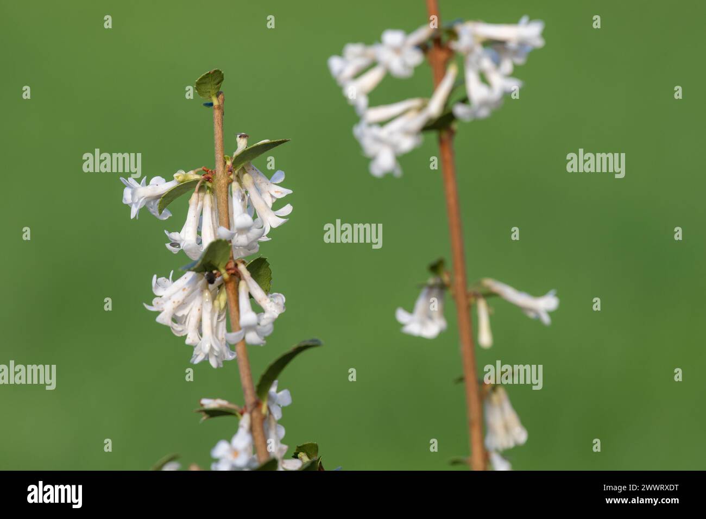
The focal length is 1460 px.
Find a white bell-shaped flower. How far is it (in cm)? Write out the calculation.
Position in the image: (212, 335)
Opposite edges: (209, 289), (214, 367)
Size in the image = √((214 - 209)² + (367 - 289)²) = 78 px
Physical size ≈ 1.9 cm
Distance = focal length · physical size / size in the image = 1460 · 1.9 / 78 = 35.6 cm
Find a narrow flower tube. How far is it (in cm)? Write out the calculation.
Position in the image: (526, 300)
Opposite edges: (482, 282), (553, 310)
Size in the image = √((553 - 482)² + (310 - 282)²) = 76 px
Physical size ≈ 1.6 cm
Distance = focal length · physical size / size in the image = 1460 · 1.6 / 76 = 30.7 cm
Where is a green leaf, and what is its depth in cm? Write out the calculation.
Position in the image: (281, 366)
Opposite edges: (257, 391), (317, 339)
Size in the image = √((317 - 257)² + (391 - 339)²) = 79 px
Physical size ≈ 1.8 cm
Distance = focal length · physical size / size in the image = 1460 · 1.8 / 79 = 33.3 cm
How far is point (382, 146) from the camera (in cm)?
28.7
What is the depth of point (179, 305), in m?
0.360
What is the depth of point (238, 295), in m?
0.352
